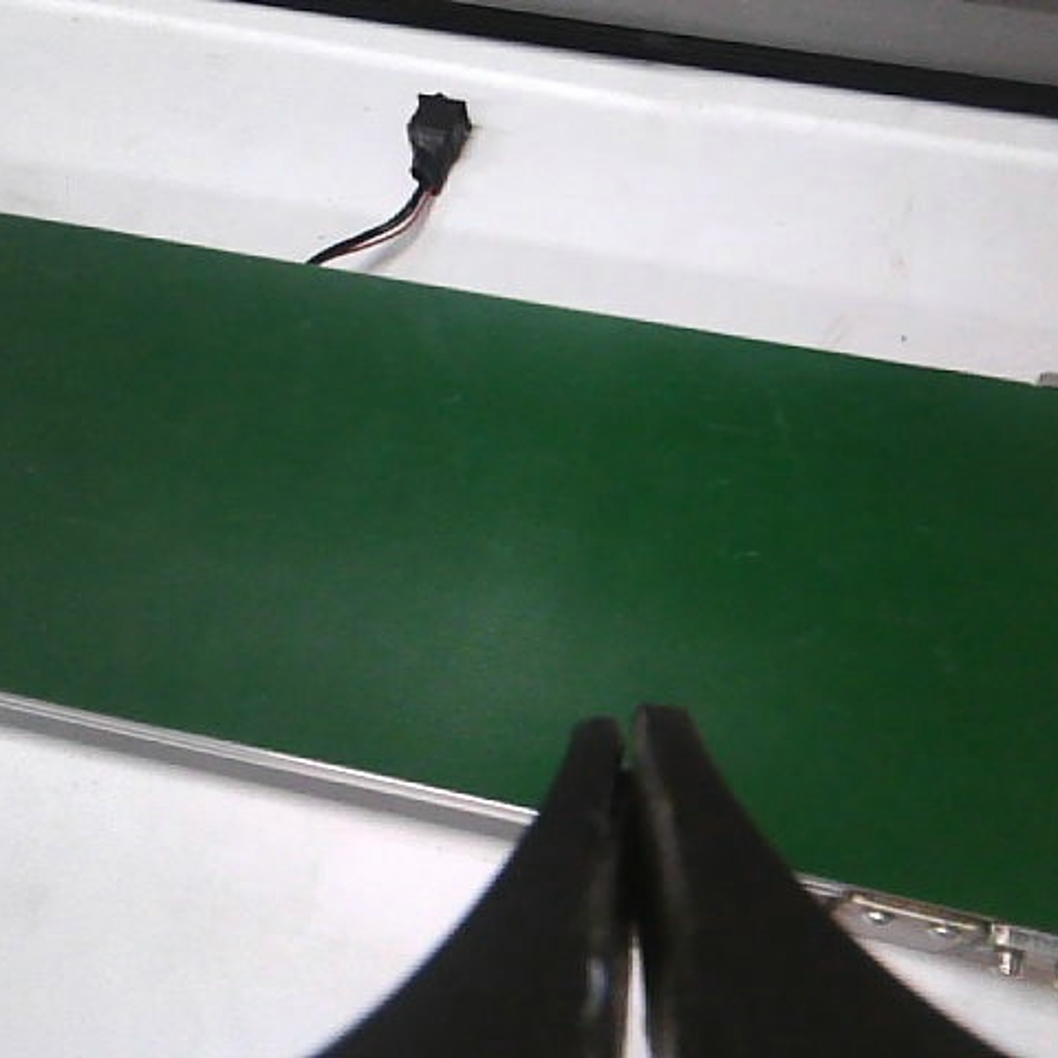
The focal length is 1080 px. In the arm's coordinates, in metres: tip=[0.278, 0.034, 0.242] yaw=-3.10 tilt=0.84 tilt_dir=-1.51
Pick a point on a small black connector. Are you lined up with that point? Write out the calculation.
Small black connector: at (439, 126)
Where the gripper would land, going straight down: (670, 954)
Offset right in the picture ≈ -0.083 m
Offset up in the picture ≈ 0.315 m
Picture right, in the arm's axes = (cos(yaw), sin(yaw)) = (cos(-3.10), sin(-3.10)) = (-0.999, -0.042)
Picture up, in the arm's axes = (-sin(yaw), cos(yaw)) = (0.042, -0.999)
Move = offset right · picture right + offset up · picture up = -0.083 · (-0.999, -0.042) + 0.315 · (0.042, -0.999) = (0.096, -0.311) m
Goal = tip + move = (0.278, 0.034) + (0.096, -0.311) = (0.374, -0.277) m
Distance to move = √(0.096² + (-0.311)²) = 0.325 m
Lined up (within 0.02 m)? 0.325 ≥ 0.02, so no
